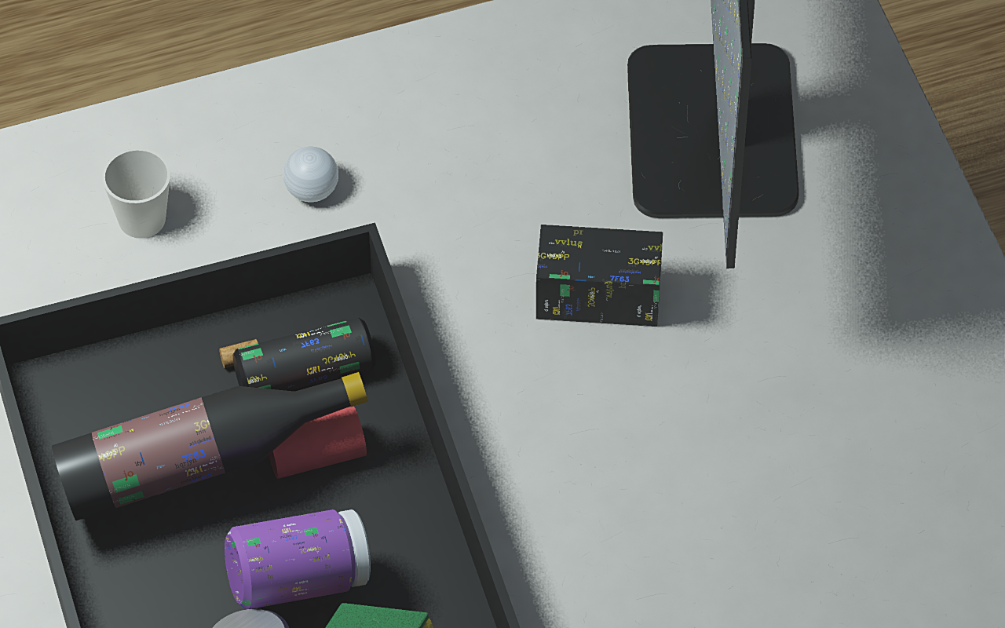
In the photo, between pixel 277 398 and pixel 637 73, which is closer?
pixel 277 398

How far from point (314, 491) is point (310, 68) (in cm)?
52.3

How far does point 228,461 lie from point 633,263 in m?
0.457

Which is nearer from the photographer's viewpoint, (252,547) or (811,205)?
(252,547)

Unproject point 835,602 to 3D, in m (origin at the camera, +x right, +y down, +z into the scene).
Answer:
(0.319, 0.276, 3.752)

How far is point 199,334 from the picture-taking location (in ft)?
12.874

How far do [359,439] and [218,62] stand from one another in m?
1.201

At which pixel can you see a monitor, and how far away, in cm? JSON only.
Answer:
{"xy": [709, 126], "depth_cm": 405.9}

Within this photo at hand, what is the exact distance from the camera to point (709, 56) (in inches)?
161.85

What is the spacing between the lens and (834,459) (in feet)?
12.607

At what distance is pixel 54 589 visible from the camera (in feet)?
12.344

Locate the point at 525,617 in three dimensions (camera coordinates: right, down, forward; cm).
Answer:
(2.2, 29.0, 374.4)

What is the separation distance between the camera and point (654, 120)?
406.4cm

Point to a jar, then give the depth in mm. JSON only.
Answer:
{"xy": [297, 558], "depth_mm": 3661}

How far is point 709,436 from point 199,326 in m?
0.523

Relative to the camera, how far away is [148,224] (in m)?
3.971

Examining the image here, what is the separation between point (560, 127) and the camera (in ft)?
13.358

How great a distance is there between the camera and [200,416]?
373.5 cm
